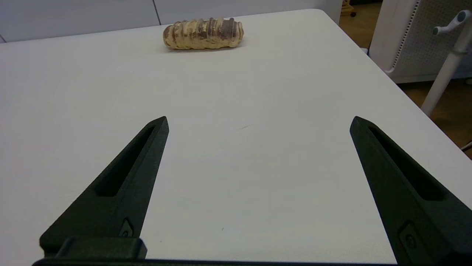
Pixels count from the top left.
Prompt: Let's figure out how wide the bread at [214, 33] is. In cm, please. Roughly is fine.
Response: 5 cm

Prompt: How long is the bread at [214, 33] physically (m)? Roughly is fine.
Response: 0.16 m

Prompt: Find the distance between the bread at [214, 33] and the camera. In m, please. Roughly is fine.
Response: 0.44 m

